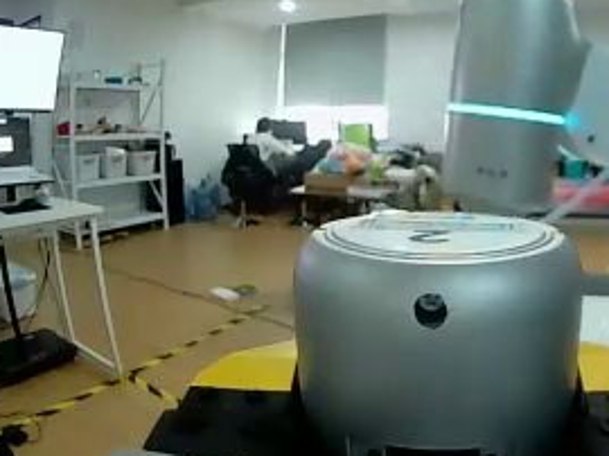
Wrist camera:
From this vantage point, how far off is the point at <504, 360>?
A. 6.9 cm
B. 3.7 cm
A
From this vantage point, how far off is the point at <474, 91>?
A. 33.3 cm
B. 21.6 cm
A
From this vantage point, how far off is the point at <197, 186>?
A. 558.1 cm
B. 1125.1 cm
A
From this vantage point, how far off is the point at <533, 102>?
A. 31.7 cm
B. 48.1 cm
A
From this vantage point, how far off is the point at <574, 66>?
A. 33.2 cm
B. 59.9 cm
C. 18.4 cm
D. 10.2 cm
A
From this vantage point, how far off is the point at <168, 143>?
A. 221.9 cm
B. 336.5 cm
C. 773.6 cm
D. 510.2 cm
D
